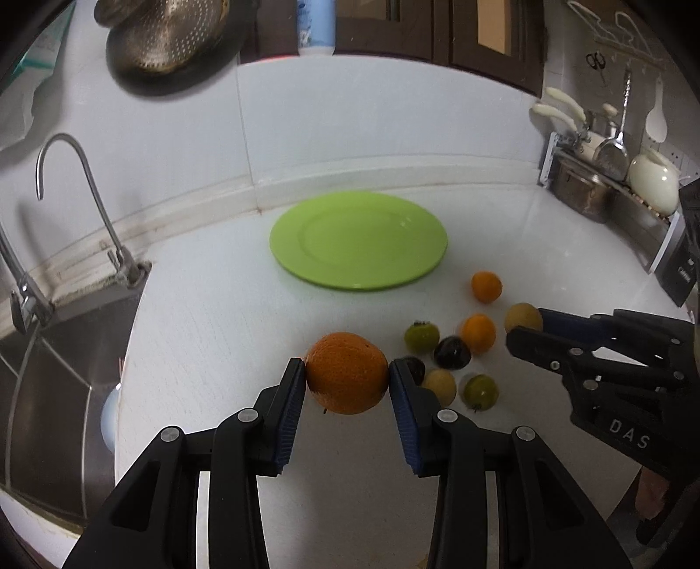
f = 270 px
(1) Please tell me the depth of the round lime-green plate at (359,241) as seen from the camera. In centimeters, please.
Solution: 33.1
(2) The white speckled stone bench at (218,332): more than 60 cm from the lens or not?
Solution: No
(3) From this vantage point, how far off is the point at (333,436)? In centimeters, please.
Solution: 17.2
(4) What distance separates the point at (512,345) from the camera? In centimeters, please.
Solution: 13.3
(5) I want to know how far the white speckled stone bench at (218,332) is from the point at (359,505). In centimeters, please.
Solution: 19.6
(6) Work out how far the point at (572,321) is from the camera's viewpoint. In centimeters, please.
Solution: 12.1
